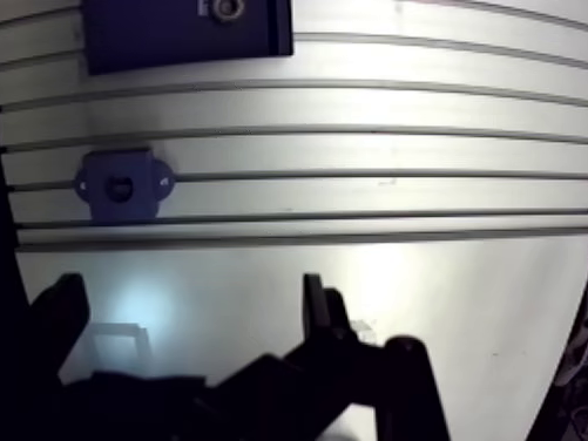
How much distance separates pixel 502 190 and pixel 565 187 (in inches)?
4.08

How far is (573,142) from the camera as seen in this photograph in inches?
19.86

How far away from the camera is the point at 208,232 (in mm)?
513

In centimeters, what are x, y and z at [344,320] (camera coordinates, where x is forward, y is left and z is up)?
(13.7, -1.6, -3.1)

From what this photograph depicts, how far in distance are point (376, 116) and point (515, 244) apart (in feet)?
0.824

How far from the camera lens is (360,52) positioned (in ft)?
1.476

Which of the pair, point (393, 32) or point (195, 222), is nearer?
point (393, 32)

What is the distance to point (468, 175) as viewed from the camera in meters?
0.513

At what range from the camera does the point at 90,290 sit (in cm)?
51.8

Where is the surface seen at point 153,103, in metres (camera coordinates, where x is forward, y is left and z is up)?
(0.453, 0.149, 0.126)

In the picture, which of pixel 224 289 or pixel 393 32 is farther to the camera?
pixel 224 289

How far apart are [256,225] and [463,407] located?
446 millimetres

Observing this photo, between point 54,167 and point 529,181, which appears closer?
point 54,167

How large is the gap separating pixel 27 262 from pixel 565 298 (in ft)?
2.449

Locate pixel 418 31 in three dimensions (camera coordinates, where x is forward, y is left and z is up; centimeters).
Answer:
(44.4, -13.6, 20.5)

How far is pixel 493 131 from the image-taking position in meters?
0.496

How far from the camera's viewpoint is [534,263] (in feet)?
1.796

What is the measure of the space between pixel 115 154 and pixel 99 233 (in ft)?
0.368

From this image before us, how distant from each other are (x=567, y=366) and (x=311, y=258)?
49.5 centimetres

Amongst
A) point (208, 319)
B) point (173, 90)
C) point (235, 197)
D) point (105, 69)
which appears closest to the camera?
point (105, 69)

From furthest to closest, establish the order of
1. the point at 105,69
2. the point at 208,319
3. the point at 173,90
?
1. the point at 208,319
2. the point at 173,90
3. the point at 105,69

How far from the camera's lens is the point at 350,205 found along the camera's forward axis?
1.679 ft

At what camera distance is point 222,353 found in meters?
0.566
